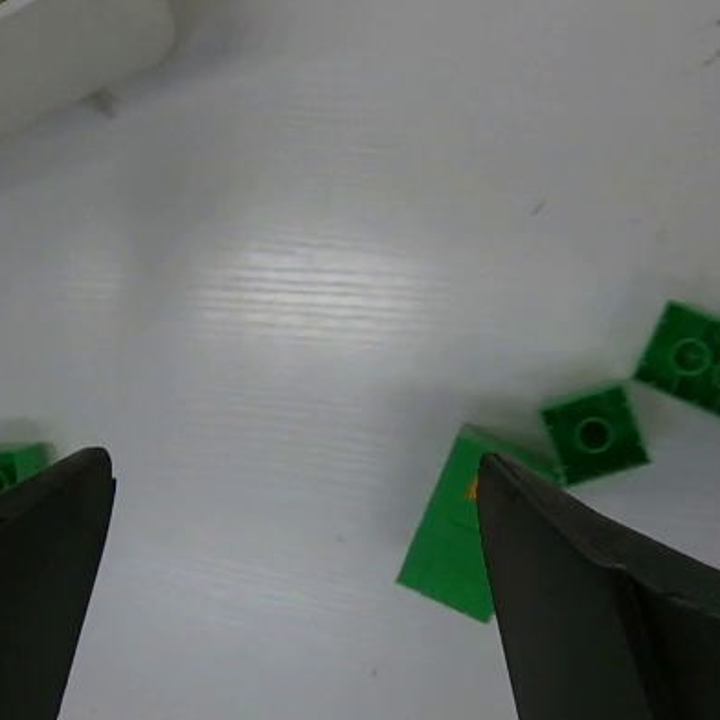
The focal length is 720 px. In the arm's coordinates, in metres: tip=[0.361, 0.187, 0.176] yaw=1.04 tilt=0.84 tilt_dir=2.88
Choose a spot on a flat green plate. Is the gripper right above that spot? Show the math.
Flat green plate: pixel (450, 531)
Where the gripper would land: (416, 397)
Gap right in the picture ≈ 0.018 m
Gap up in the picture ≈ -0.047 m
Picture right, in the arm's axes = (cos(yaw), sin(yaw)) = (cos(1.04), sin(1.04)) = (0.506, 0.862)
Picture up, in the arm's axes = (-sin(yaw), cos(yaw)) = (-0.862, 0.506)
Move = gap right × picture right + gap up × picture up = 0.018 × (0.506, 0.862) + (-0.047) × (-0.862, 0.506) = (0.050, -0.008) m
New position = tip + move = (0.361, 0.187) + (0.050, -0.008) = (0.411, 0.179) m
Length of the move = √(0.050² + (-0.008)²) = 0.051 m
Lined up (within 0.02 m)? 0.051 ≥ 0.02, so no
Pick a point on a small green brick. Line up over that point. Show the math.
Small green brick: pixel (596, 432)
Where the gripper would land: (416, 397)
Gap right in the picture ≈ 0.070 m
Gap up in the picture ≈ -0.009 m
Picture right, in the arm's axes = (cos(yaw), sin(yaw)) = (cos(1.04), sin(1.04)) = (0.506, 0.862)
Picture up, in the arm's axes = (-sin(yaw), cos(yaw)) = (-0.862, 0.506)
Move = gap right × picture right + gap up × picture up = 0.070 × (0.506, 0.862) + (-0.009) × (-0.862, 0.506) = (0.043, 0.056) m
New position = tip + move = (0.361, 0.187) + (0.043, 0.056) = (0.404, 0.243) m
Length of the move = √(0.043² + 0.056²) = 0.071 m
Lined up to begin with (within 0.02 m)? 0.071 ≥ 0.02, so no
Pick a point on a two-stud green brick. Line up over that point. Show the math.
Two-stud green brick: pixel (717, 362)
Where the gripper would land: (416, 397)
Gap right in the picture ≈ 0.110 m
Gap up in the picture ≈ 0.018 m
Picture right, in the arm's axes = (cos(yaw), sin(yaw)) = (cos(1.04), sin(1.04)) = (0.506, 0.862)
Picture up, in the arm's axes = (-sin(yaw), cos(yaw)) = (-0.862, 0.506)
Move = gap right × picture right + gap up × picture up = 0.110 × (0.506, 0.862) + 0.018 × (-0.862, 0.506) = (0.040, 0.104) m
New position = tip + move = (0.361, 0.187) + (0.040, 0.104) = (0.401, 0.291) m
Length of the move = √(0.040² + 0.104²) = 0.111 m
Lined up to begin with (within 0.02 m)? 0.111 ≥ 0.02, so no
